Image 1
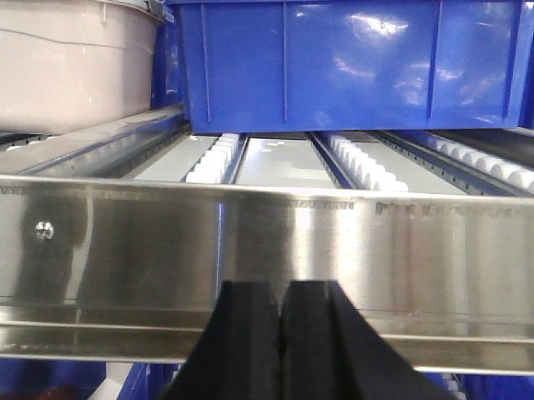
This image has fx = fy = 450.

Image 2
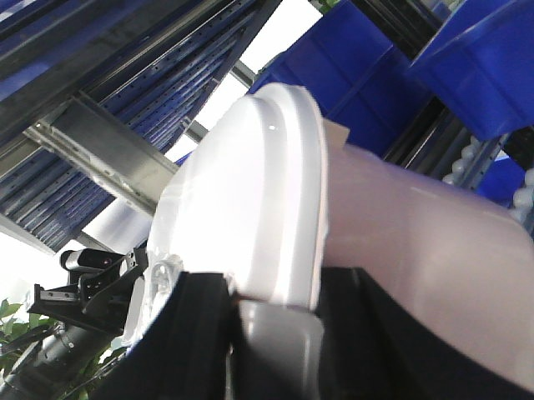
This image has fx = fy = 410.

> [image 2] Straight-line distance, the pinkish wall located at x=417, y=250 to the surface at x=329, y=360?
About 6.1 centimetres apart.
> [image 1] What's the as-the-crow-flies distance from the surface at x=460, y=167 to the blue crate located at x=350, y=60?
I'd say 18.8 centimetres.
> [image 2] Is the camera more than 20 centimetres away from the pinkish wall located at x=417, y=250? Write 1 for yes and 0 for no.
0
